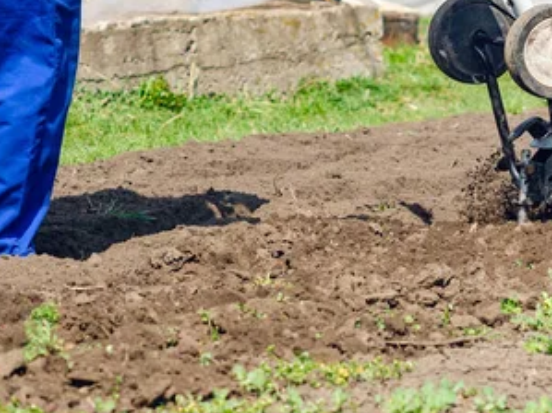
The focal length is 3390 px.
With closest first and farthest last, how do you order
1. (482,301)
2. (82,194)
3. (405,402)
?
(405,402)
(482,301)
(82,194)

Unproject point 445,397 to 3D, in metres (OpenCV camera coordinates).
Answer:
(0.37, 0.42, 7.47)

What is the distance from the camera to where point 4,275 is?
9.43 m

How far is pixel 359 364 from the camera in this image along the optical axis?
822 cm

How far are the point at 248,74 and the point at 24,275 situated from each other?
8.03 metres

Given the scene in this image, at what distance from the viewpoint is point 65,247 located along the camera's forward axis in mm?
10802

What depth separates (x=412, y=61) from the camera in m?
20.0

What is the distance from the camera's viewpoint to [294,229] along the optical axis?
1067cm

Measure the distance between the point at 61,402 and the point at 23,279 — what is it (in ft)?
5.95

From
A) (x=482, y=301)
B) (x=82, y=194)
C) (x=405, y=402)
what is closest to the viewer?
(x=405, y=402)

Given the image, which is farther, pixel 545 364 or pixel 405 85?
pixel 405 85

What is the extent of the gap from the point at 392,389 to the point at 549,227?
268 cm

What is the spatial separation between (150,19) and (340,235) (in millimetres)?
6162

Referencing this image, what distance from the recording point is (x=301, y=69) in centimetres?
1782

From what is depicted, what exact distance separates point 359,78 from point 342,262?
27.4ft

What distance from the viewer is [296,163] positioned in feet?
46.0

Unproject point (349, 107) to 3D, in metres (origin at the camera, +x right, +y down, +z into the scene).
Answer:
(0.37, -0.50, 17.16)

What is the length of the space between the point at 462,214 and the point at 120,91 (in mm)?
5164

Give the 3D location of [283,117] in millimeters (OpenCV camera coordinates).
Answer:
(36, -435, 16487)

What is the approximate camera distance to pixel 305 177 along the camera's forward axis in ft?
43.6

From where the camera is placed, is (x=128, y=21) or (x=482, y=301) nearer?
(x=482, y=301)

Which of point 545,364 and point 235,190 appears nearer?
point 545,364

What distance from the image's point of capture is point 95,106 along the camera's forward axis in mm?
15936
